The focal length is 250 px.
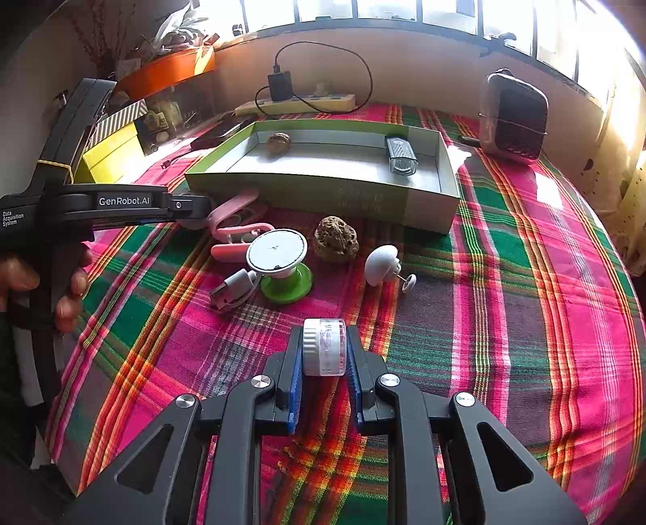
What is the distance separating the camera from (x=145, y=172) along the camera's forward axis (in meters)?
0.332

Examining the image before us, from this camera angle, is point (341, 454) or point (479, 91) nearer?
point (341, 454)

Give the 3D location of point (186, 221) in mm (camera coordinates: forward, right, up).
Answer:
(186, -116, 42)

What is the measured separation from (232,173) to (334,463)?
0.210 metres

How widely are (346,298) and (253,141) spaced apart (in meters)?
0.267

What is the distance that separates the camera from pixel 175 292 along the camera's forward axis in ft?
0.517

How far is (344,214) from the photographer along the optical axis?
19.0cm

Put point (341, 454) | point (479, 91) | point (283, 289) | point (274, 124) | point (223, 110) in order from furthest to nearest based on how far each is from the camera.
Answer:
point (223, 110) → point (479, 91) → point (274, 124) → point (283, 289) → point (341, 454)

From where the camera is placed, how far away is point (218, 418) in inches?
2.51

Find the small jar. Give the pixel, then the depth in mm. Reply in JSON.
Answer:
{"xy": [324, 346], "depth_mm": 102}

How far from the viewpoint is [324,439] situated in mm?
96

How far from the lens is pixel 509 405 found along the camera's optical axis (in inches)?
3.60

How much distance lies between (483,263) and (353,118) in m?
0.348

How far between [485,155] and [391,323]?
320 mm

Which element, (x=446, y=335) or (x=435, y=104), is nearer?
(x=446, y=335)

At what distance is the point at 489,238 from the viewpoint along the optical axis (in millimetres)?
169

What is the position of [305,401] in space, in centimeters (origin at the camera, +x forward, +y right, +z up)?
(10.9, -0.8, -6.4)

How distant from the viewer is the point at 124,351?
0.421ft
